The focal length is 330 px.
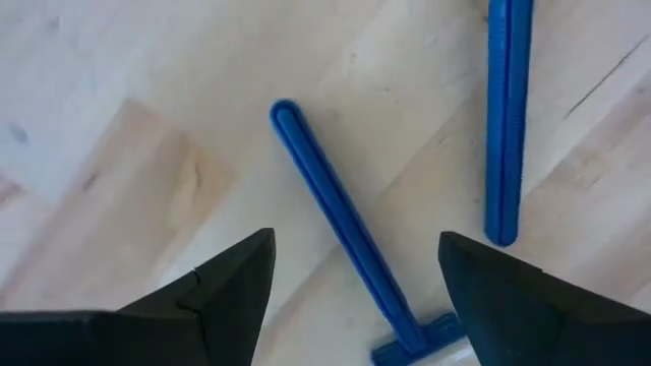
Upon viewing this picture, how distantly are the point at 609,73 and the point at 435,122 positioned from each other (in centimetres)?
6.6

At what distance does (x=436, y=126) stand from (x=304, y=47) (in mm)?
53

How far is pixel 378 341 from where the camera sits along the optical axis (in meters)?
0.140

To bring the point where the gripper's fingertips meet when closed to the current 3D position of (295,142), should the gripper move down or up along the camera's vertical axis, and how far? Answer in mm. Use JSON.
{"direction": "up", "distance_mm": 33}

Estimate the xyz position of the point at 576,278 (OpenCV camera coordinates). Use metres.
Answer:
(0.108, 0.040, 0.142)

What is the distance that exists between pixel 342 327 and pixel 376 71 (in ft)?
0.332

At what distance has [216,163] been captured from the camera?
113 mm

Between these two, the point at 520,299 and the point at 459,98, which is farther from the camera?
the point at 459,98

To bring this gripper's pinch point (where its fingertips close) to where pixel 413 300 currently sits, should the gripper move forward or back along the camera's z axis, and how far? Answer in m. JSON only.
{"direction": "forward", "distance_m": 0.027}

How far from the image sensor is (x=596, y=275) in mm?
142

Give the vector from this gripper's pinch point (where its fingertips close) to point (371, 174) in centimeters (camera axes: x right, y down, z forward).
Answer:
(0.6, -2.3, 1.0)

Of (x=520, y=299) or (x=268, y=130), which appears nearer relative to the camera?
(x=520, y=299)

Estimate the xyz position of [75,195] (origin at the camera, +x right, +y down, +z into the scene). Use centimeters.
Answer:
(-8.6, 0.3, 11.1)

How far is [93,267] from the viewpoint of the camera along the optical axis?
118mm

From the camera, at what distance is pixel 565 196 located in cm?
13.0

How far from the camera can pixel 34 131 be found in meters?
0.104

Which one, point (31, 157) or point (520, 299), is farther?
point (31, 157)

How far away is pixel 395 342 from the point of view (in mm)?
141

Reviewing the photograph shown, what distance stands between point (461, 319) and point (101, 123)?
12.6cm

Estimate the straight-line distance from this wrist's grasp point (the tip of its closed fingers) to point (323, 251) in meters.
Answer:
0.021

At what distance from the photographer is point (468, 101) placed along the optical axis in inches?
4.55

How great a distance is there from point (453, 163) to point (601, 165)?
0.202 ft

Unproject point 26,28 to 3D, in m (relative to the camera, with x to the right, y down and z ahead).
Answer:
(-0.089, -0.046, 0.096)

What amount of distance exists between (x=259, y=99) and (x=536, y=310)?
94mm

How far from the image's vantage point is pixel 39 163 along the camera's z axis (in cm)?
10.7
